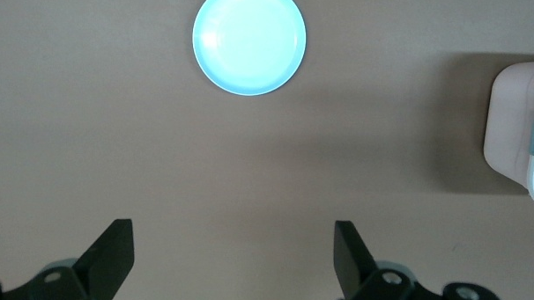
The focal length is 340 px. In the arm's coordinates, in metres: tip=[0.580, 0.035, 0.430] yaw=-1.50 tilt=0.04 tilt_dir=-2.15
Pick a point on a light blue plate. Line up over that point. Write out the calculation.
Light blue plate: at (249, 37)
Going straight down, the gripper lands at: (241, 119)
Offset right in the image ≈ 0.017 m
Offset up in the image ≈ 0.139 m
Image right, in the arm's axes = (cos(yaw), sin(yaw)) = (cos(-1.50), sin(-1.50)) = (0.071, -0.997)
Image up, in the arm's axes = (-sin(yaw), cos(yaw)) = (0.997, 0.071)
Move = offset right × image right + offset up × image up = 0.017 × (0.071, -0.997) + 0.139 × (0.997, 0.071) = (0.140, -0.007) m
New position = tip + move = (0.580, 0.035) + (0.140, -0.007) = (0.720, 0.028) m
Length of the move = √(0.140² + (-0.007)²) = 0.140 m
Lined up already (within 0.02 m)? 0.140 ≥ 0.02, so no
